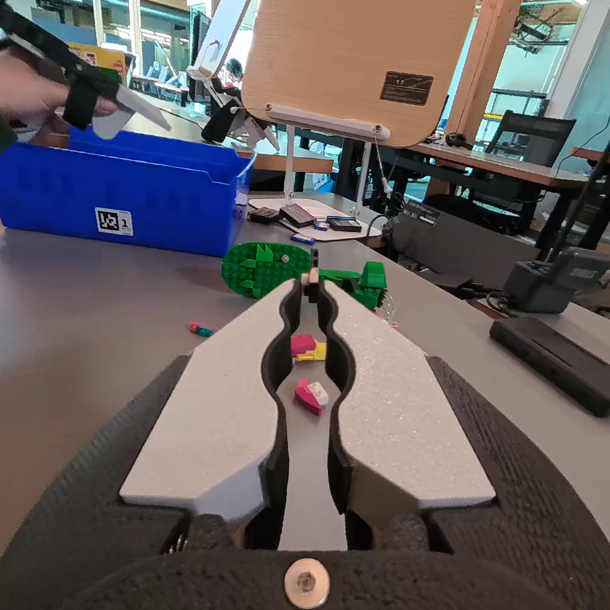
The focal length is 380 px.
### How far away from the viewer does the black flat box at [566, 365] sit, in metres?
0.336 metres

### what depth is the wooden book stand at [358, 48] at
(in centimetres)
59.8 centimetres

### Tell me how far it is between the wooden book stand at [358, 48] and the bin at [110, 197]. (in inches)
17.0 inches

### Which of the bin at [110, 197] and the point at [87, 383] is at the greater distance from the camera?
the bin at [110, 197]

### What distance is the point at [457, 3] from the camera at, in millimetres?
542 millimetres

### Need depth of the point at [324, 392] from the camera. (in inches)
10.7 inches

